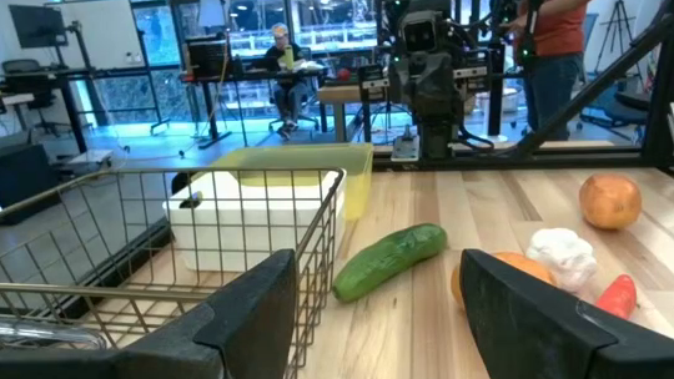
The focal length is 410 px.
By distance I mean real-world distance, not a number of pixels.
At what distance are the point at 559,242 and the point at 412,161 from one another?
1.257 ft

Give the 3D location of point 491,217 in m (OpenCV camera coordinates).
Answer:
(0.206, 0.038, 0.538)

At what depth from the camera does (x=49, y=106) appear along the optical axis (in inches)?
140.60

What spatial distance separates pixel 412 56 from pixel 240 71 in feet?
11.001

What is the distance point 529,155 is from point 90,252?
2.272ft

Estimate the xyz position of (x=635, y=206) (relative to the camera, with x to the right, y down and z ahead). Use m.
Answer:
(0.341, 0.019, 0.454)

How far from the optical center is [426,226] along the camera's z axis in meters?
0.457

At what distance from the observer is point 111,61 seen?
4.106 m

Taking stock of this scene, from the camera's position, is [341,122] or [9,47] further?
[9,47]

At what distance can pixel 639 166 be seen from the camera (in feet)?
2.210

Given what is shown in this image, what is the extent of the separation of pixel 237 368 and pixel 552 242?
0.389 metres

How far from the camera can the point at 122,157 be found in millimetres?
3645

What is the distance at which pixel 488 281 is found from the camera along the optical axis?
87mm

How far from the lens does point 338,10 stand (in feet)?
12.706

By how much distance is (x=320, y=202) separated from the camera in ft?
1.363

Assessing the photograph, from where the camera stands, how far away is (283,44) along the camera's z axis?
140.48 inches

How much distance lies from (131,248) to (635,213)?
0.591 m

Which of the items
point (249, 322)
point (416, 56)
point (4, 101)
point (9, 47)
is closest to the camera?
point (249, 322)

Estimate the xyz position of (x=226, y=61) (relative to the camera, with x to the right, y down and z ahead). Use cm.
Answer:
(-97.5, -112.9, 359.7)

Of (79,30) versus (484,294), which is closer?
(484,294)

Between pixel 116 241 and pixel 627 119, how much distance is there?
11.414ft

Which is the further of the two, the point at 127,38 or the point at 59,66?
the point at 127,38

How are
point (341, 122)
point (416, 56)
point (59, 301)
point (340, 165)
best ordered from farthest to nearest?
point (341, 122) > point (340, 165) > point (416, 56) > point (59, 301)
